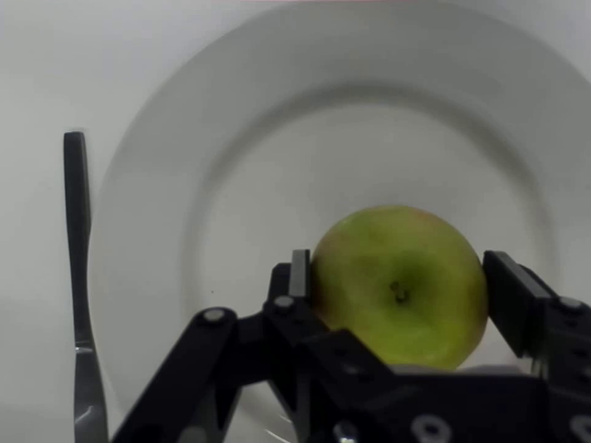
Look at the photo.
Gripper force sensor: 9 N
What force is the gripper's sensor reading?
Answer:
The gripper force sensor reads 9 N.
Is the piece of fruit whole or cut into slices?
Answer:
The fruit looks whole.
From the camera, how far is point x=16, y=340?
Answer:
Estimated at 22.7cm.
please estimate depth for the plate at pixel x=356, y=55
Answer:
Depth: 20.0cm.
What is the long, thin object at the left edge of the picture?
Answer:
A piece of cutlery, likely a knife
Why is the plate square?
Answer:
The plate isn't square; it is round.
